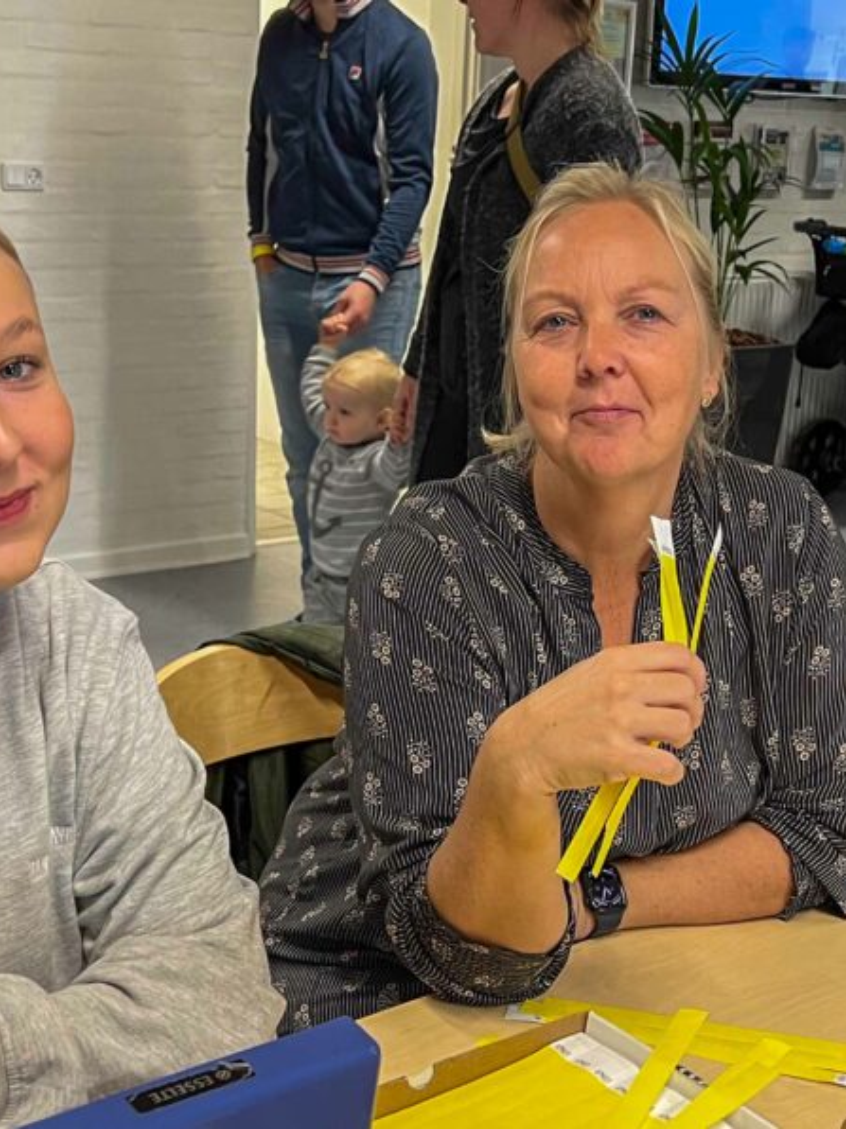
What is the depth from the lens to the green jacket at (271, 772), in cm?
166.3
